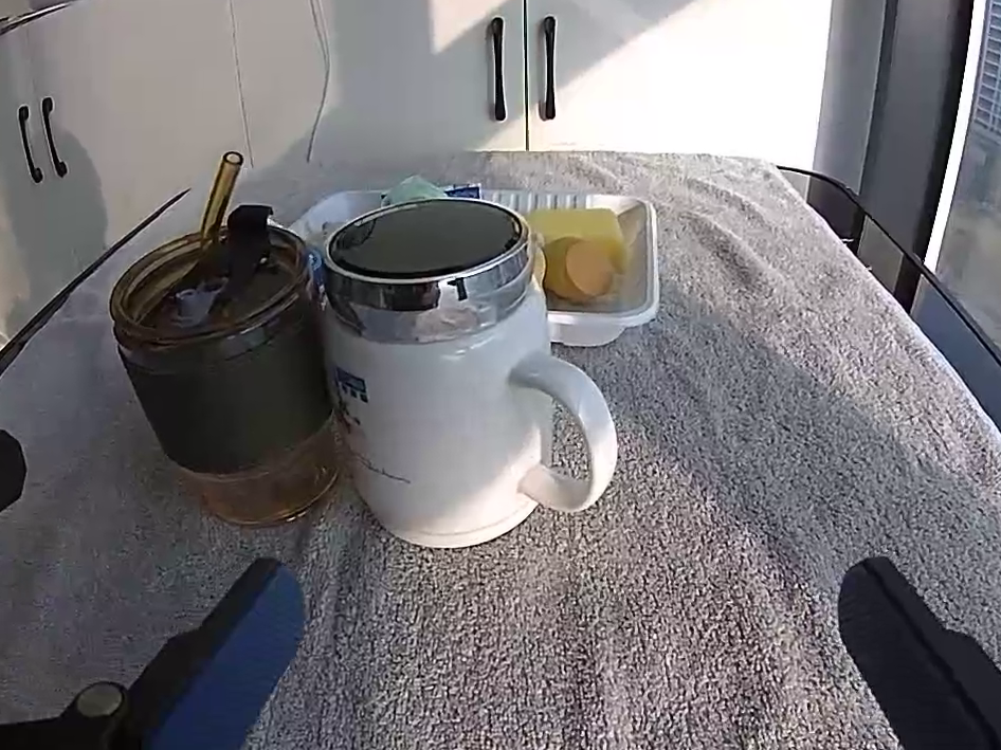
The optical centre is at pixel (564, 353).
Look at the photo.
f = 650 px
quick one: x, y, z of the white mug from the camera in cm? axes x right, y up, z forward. (-4.0, -0.8, 21.7)
